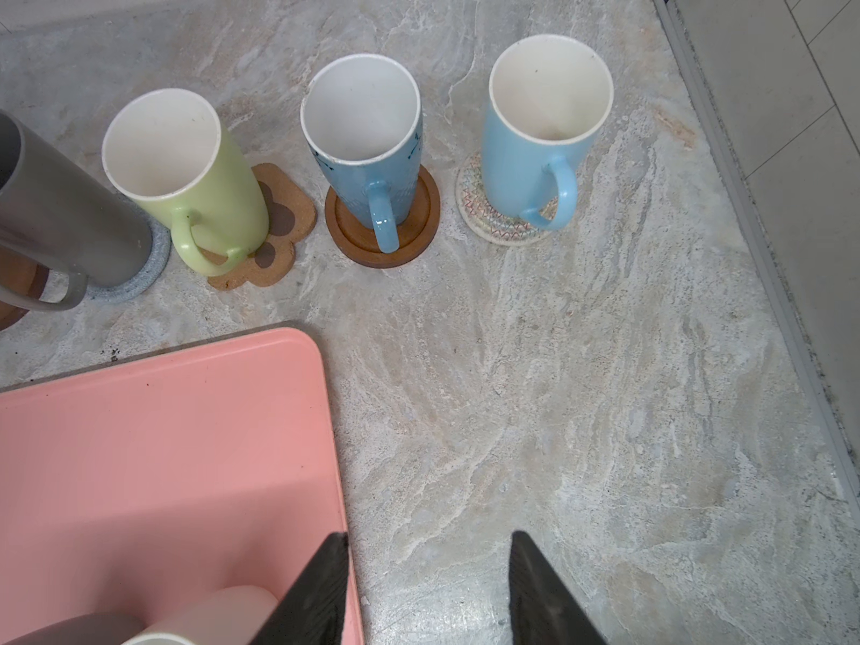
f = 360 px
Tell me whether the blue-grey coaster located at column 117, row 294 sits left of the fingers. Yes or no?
yes
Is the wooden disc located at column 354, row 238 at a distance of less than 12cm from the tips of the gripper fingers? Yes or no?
no
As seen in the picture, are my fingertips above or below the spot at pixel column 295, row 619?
In the picture, the fingertips are above the spot at pixel column 295, row 619.
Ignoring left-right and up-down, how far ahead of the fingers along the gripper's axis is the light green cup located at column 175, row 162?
For the fingertips to be even with the light green cup located at column 175, row 162, the arm must advance 25.9cm.
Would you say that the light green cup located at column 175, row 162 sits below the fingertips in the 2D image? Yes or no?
No.
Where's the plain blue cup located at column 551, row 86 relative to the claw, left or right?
Relative to the gripper, the plain blue cup located at column 551, row 86 is on the right.
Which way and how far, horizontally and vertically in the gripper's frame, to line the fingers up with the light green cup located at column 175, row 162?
The alignment correction needed for the light green cup located at column 175, row 162 in the gripper's own frame is 19.0cm to the left and 8.1cm up.
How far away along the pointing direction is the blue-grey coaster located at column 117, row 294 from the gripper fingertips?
The remaining forward travel before the fingers are even with the blue-grey coaster located at column 117, row 294 is 26.5cm.
